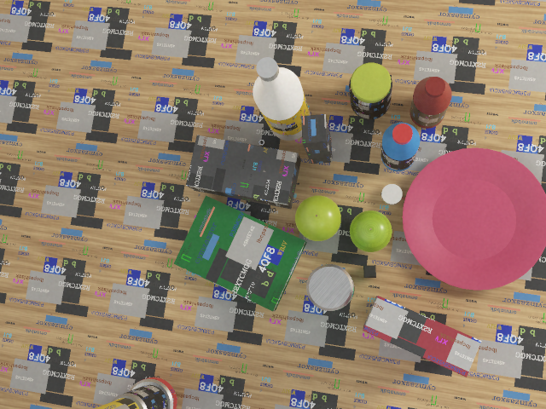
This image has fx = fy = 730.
What's the distance to the point at [433, 196] from the camera position? Answer: ~4.1 feet
Depth estimate for the point at [413, 334], please. Answer: ~3.3 feet
Could you estimate how far the bottle seen at [430, 101] is from the camera? Answer: ~3.8 feet
